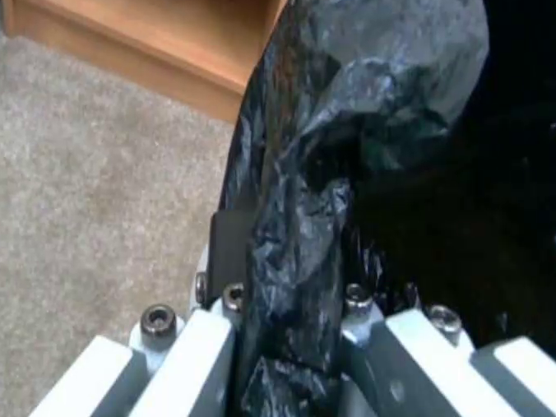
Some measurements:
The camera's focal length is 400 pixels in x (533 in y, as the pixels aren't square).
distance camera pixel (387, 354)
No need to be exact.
9 centimetres
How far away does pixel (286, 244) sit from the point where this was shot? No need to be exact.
9 centimetres
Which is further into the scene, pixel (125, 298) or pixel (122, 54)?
pixel (122, 54)
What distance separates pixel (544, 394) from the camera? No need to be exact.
8 centimetres
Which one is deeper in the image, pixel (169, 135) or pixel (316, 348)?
pixel (169, 135)
